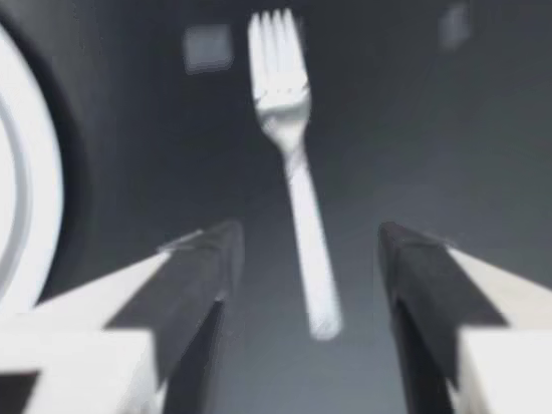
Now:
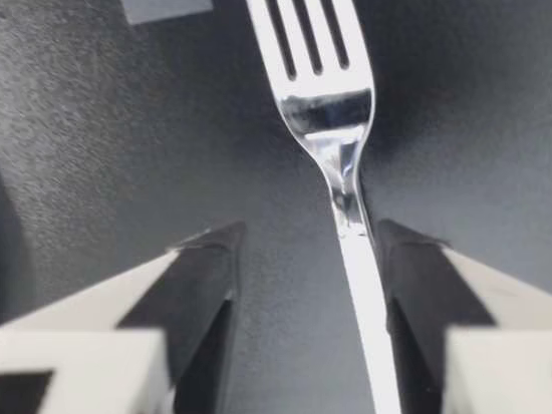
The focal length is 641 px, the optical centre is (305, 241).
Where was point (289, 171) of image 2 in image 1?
[269, 136]
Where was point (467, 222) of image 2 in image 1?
[360, 168]
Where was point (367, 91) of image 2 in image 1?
[312, 90]
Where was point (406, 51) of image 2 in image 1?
[329, 75]
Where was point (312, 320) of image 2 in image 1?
[276, 229]
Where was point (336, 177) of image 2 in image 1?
[295, 136]
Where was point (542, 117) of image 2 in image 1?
[393, 111]
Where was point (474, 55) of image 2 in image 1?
[360, 79]
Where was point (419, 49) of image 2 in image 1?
[335, 75]
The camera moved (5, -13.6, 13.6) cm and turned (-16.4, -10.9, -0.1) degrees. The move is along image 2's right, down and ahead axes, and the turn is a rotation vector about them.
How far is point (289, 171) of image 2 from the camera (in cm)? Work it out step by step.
Same point in image 1: (269, 136)
Lens distortion: small
Without the rotation = (269, 136) rotated by (16.4, 10.9, 0.1) degrees = (395, -70)
Shift in y = -70 - 171 = -241 px
Pixels from centre = -70 - 241 = -311 px
Depth = (focal length × move down - pixels from centre × move ahead) / shift = (641 × (-13.6) - (-311) × 13.6) / (-241) = (-8717.6 - (-4229.6)) / (-241) = -4488 / (-241) = 18.6 cm
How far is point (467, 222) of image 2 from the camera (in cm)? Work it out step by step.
Same point in image 1: (360, 168)
Lens distortion: small
Without the rotation = (360, 168) rotated by (16.4, 10.9, 0.1) degrees = (497, -37)
Shift in y = -37 - 222 = -259 px
Pixels from centre = -37 - 241 = -278 px
Depth = (focal length × move down - pixels from centre × move ahead) / shift = (641 × (-13.6) - (-278) × 13.6) / (-259) = (-8717.6 - (-3780.8)) / (-259) = -4936.8 / (-259) = 19.1 cm
